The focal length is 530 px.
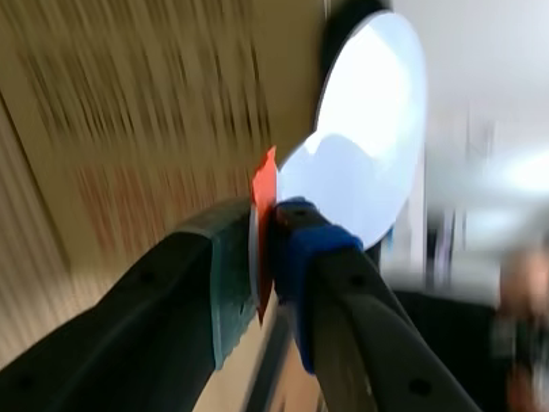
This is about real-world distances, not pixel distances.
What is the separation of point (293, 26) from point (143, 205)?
0.077 m

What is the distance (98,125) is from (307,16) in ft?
0.234

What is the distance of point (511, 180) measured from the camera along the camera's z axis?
8.551 ft

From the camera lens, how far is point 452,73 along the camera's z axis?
2.132 metres

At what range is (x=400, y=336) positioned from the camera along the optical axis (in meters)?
0.075

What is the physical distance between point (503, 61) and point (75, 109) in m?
2.115

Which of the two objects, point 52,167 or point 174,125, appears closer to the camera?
point 174,125

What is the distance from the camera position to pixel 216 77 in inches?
5.57

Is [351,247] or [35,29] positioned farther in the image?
[35,29]

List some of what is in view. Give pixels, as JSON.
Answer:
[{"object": "white paddle", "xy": [365, 126]}]

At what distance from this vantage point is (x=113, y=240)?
0.185 m

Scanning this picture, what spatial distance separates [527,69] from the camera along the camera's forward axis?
2.008 meters

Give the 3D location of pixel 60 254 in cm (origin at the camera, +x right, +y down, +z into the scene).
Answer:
(-7.7, 1.7, 19.7)

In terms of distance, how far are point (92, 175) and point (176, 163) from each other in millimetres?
31

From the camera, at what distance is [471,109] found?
2.427 meters

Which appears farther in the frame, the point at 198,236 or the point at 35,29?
the point at 35,29

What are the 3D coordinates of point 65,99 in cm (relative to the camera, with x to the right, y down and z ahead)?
(-6.0, -3.1, 15.8)

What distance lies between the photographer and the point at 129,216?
17.7 cm
